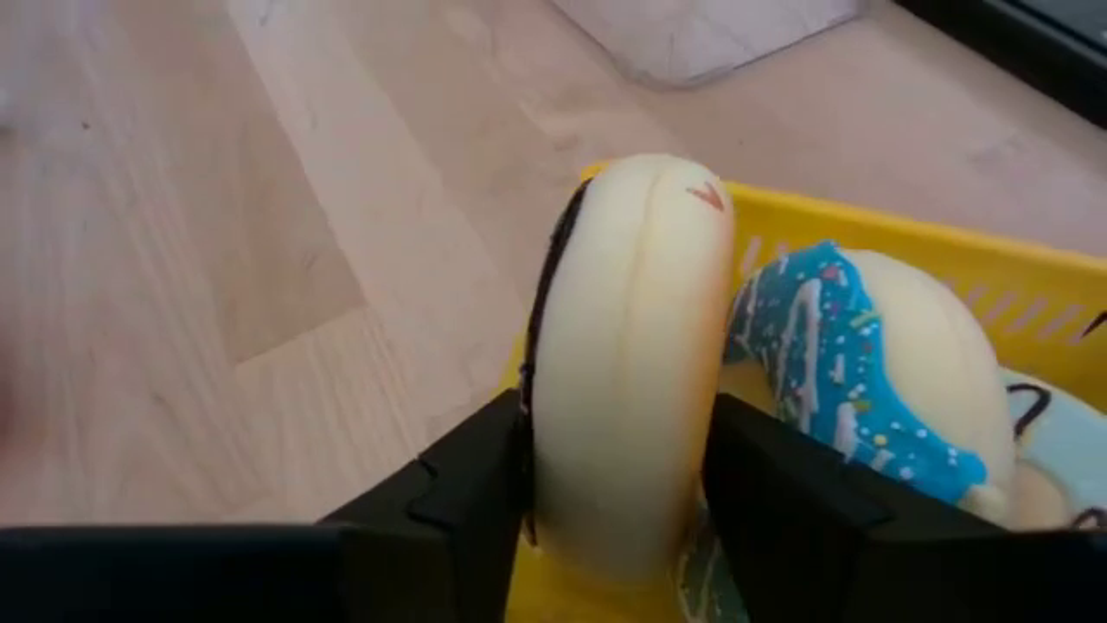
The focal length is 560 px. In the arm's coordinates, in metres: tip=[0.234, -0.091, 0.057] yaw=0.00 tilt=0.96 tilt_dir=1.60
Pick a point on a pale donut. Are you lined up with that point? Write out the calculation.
Pale donut: pixel (627, 353)
Spot straight below the gripper: (610, 410)
Error right in the picture: about 0.000 m
Error up in the picture: about -0.008 m, ignoring height (the point only appears above the landing spot because of the viewpoint)
Picture right, in the arm's axes = (cos(yaw), sin(yaw)) = (cos(0.00), sin(0.00)) = (1.000, 0.000)
Picture up, in the arm's axes = (-sin(yaw), cos(yaw)) = (0.000, 1.000)
Move = error right * picture right + error up * picture up = 0.000 * (1.000, 0.000) + (-0.008) * (0.000, 1.000) = (0.000, -0.008) m
Goal = tip + move = (0.234, -0.091) + (0.000, -0.008) = (0.234, -0.099) m
Distance to move = sqrt(0.000^2 + (-0.008)^2) = 0.008 m
Lined up (within 0.02 m)? 0.008 < 0.02, so yes
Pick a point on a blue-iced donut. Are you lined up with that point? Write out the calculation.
Blue-iced donut: pixel (865, 374)
Spot straight below the gripper: (610, 410)
Error right in the picture: about 0.037 m
Error up in the picture: about -0.006 m, ignoring height (the point only appears above the landing spot because of the viewpoint)
Picture right, in the arm's axes = (cos(yaw), sin(yaw)) = (cos(0.00), sin(0.00)) = (1.000, 0.000)
Picture up, in the arm's axes = (-sin(yaw), cos(yaw)) = (0.000, 1.000)
Move = error right * picture right + error up * picture up = 0.037 * (1.000, 0.000) + (-0.006) * (0.000, 1.000) = (0.037, -0.006) m
Goal = tip + move = (0.234, -0.091) + (0.037, -0.006) = (0.271, -0.097) m
Distance to move = sqrt(0.037^2 + (-0.006)^2) = 0.037 m
Lined up (within 0.02 m)? 0.037 >= 0.02, so no
